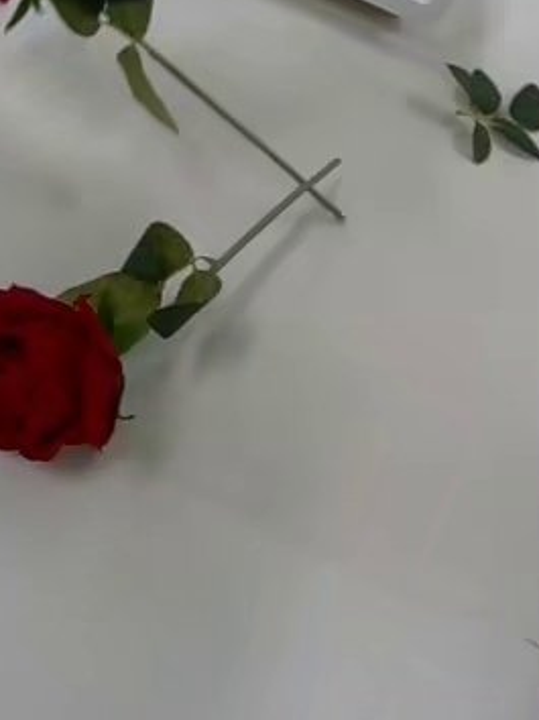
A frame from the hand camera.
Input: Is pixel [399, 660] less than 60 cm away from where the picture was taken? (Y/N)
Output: Y
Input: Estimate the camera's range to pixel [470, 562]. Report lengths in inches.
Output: roughly 17 in
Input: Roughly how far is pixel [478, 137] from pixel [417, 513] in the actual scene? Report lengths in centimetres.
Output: roughly 36 cm
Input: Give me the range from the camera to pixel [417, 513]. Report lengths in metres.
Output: roughly 0.45 m
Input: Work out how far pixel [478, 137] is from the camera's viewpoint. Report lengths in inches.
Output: roughly 26 in
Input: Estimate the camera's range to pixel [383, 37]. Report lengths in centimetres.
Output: roughly 71 cm
